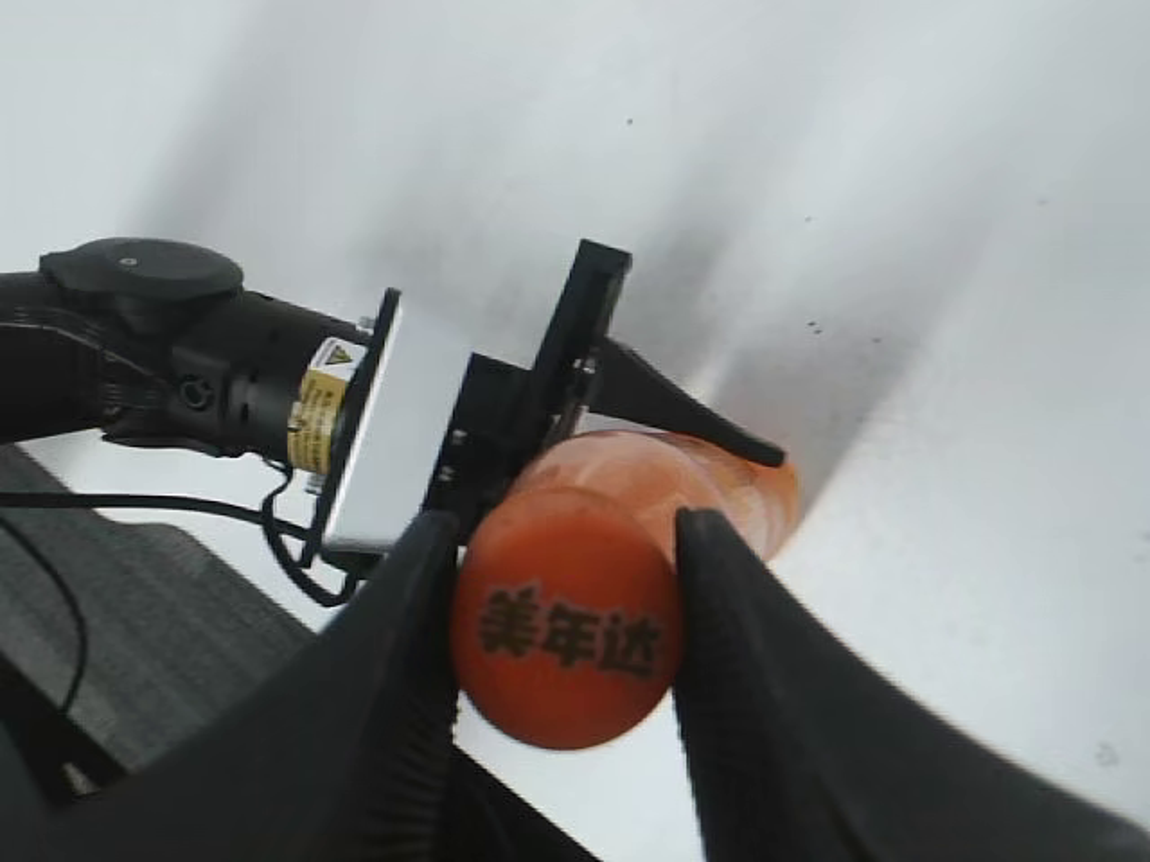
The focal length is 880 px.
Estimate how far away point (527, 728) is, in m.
0.103
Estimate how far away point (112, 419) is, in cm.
29.9
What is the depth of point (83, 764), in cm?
55.6
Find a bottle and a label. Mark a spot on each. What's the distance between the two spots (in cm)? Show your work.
Bottle: pixel (565, 615), depth ≈ 10.3 cm
Label: pixel (333, 367), depth ≈ 29.4 cm
Difference across the image ≈ 8.8 cm
Depth difference = 29.4 - 10.3 = 19.1 cm
Distance = √(difference across the image² + depth difference²) = √(8.8² + 19.1²) = 21.0 cm
